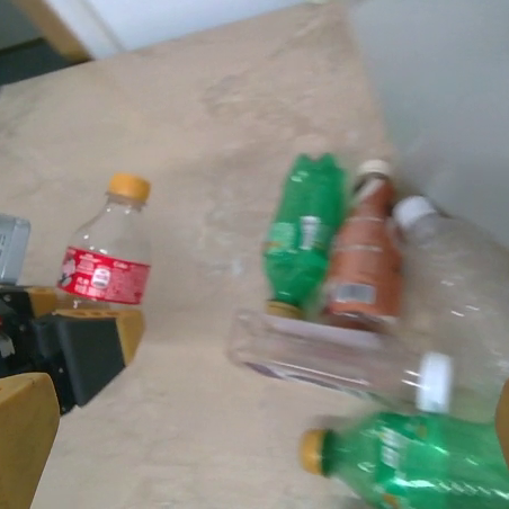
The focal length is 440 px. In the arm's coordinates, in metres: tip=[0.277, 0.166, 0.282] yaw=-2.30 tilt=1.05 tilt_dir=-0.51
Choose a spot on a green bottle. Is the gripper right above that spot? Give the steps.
Green bottle: pixel (425, 461)
Where the gripper would land: (402, 466)
Offset right in the picture ≈ 0.014 m
Offset up in the picture ≈ 0.003 m
Picture right, in the arm's axes = (cos(yaw), sin(yaw)) = (cos(-2.30), sin(-2.30)) = (-0.666, -0.746)
Picture up, in the arm's axes = (-sin(yaw), cos(yaw)) = (0.746, -0.666)
Move = offset right × picture right + offset up × picture up = 0.014 × (-0.666, -0.746) + 0.003 × (0.746, -0.666) = (-0.007, -0.012) m
Goal = tip + move = (0.277, 0.166) + (-0.007, -0.012) = (0.270, 0.154) m
Length of the move = √((-0.007)² + (-0.012)²) = 0.014 m
Lined up (within 0.02 m)? 0.014 < 0.02, so yes
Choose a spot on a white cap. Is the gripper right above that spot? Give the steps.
White cap: pixel (437, 368)
Where the gripper would land: (402, 466)
Offset right in the picture ≈ 0.030 m
Offset up in the picture ≈ 0.056 m
Picture right, in the arm's axes = (cos(yaw), sin(yaw)) = (cos(-2.30), sin(-2.30)) = (-0.666, -0.746)
Picture up, in the arm's axes = (-sin(yaw), cos(yaw)) = (0.746, -0.666)
Move = offset right × picture right + offset up × picture up = 0.030 × (-0.666, -0.746) + 0.056 × (0.746, -0.666) = (0.022, -0.060) m
Goal = tip + move = (0.277, 0.166) + (0.022, -0.060) = (0.299, 0.106) m
Length of the move = √(0.022² + (-0.060)²) = 0.064 m
Lined up (within 0.02 m)? 0.064 ≥ 0.02, so no
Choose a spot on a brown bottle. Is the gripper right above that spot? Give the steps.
Brown bottle: pixel (364, 280)
Where the gripper would land: (402, 466)
Offset right in the picture ≈ -0.010 m
Offset up in the picture ≈ 0.120 m
Picture right, in the arm's axes = (cos(yaw), sin(yaw)) = (cos(-2.30), sin(-2.30)) = (-0.666, -0.746)
Picture up, in the arm's axes = (-sin(yaw), cos(yaw)) = (0.746, -0.666)
Move = offset right × picture right + offset up × picture up = -0.010 × (-0.666, -0.746) + 0.120 × (0.746, -0.666) = (0.096, -0.072) m
Goal = tip + move = (0.277, 0.166) + (0.096, -0.072) = (0.373, 0.094) m
Length of the move = √(0.096² + (-0.072)²) = 0.120 m
Lined up (within 0.02 m)? 0.120 ≥ 0.02, so no
